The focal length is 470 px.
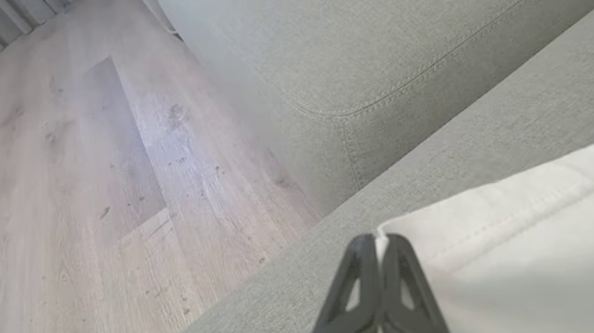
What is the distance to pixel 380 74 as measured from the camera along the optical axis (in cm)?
46.3

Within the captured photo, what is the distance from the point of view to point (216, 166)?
1.14m

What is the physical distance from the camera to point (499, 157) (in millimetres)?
272

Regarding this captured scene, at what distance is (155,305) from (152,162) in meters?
0.48

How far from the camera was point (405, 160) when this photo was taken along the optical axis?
13.38 inches

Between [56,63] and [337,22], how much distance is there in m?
2.17

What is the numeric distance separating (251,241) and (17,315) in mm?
582

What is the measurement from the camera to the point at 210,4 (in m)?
0.83

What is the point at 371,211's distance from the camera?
0.31 meters

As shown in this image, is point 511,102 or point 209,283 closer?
point 511,102

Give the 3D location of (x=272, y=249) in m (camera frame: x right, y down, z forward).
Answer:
(-0.043, 0.151, 0.857)

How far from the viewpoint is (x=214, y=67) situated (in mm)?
848

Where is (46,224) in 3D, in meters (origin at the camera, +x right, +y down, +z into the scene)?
(-0.643, 0.156, 1.325)

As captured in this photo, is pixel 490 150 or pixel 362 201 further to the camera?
pixel 362 201

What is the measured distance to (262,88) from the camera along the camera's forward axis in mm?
589

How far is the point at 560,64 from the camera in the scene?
1.046 ft

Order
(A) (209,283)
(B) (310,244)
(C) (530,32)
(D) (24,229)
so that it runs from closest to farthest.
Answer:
(B) (310,244) < (C) (530,32) < (A) (209,283) < (D) (24,229)

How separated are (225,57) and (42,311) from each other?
716 millimetres

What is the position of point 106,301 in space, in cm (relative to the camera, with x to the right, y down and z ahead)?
(-37.5, 27.2, 98.4)

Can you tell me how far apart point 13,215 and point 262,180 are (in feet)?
2.79

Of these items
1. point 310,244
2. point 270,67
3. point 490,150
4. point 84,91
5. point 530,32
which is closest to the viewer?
point 490,150

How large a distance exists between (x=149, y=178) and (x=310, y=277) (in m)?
1.02

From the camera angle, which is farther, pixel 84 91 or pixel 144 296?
pixel 84 91
